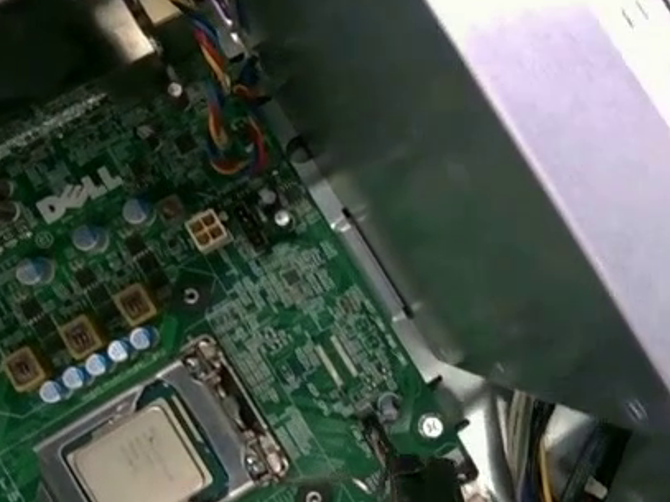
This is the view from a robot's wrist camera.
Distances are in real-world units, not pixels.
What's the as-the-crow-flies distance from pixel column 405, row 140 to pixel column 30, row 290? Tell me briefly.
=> Approximately 14 centimetres.
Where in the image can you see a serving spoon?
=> I can't tell, because I don't see any serving spoon.
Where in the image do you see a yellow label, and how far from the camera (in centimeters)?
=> There isn't a yellow label in this view.
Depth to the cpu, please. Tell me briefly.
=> The depth is 20 centimetres.
